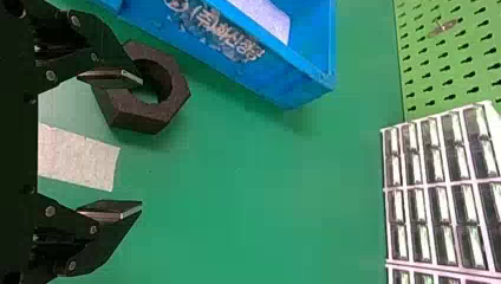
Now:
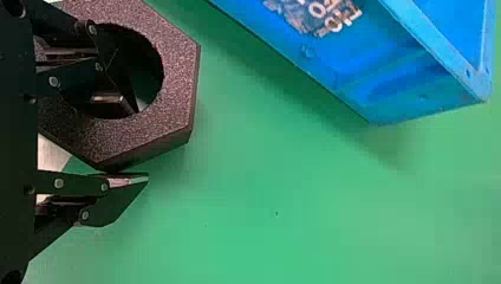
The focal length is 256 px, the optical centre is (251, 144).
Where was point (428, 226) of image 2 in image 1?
[326, 167]
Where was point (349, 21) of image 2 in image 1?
[259, 55]
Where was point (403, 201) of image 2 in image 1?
[309, 154]
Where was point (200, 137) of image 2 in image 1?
[186, 131]
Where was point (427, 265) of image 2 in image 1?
[328, 189]
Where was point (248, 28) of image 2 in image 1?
[201, 61]
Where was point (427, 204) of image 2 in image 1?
[324, 153]
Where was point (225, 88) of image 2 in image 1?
[194, 99]
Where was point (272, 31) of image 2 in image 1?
[216, 61]
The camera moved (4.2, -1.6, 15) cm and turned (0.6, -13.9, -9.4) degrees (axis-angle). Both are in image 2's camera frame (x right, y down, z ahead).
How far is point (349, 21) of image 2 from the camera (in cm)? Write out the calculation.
Match in image 1: (259, 55)
Lens distortion: small
With the camera's turn undone = (259, 55) rotated by (-0.6, 13.9, 9.4) degrees = (338, 62)
Disparity in y = 62 - 21 = 41 px
Pixels from centre = 62 - 144 = -82 px
Depth = (focal length × move down - pixels from centre × move ahead) / disparity = (256 × (-1.6) - (-82) × 15) / 41 = (-409.6 - (-1230)) / 41 = 820.4 / 41 = 20.0 cm
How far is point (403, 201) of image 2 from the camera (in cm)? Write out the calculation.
Match in image 1: (309, 154)
Lens distortion: small
With the camera's turn undone = (309, 154) rotated by (-0.6, 13.9, 9.4) degrees = (376, 173)
Disparity in y = 173 - 201 = -28 px
Pixels from centre = 173 - 144 = 29 px
Depth = (focal length × move down - pixels from centre × move ahead) / disparity = (256 × (-1.6) - 29 × 15) / (-28) = (-409.6 - 435) / (-28) = -844.6 / (-28) = 30.2 cm
